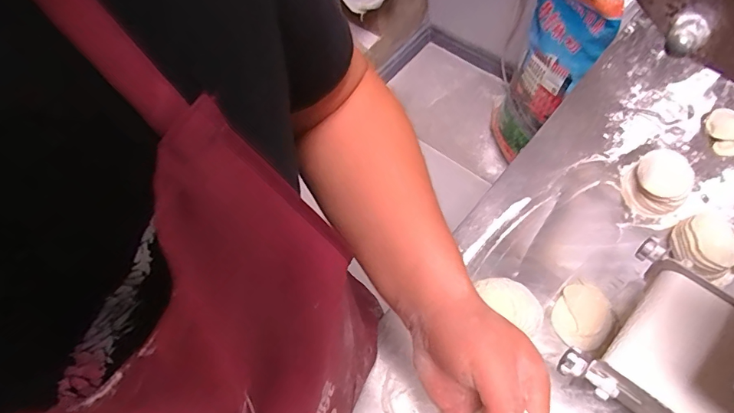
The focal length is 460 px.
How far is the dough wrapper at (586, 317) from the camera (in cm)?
57.1
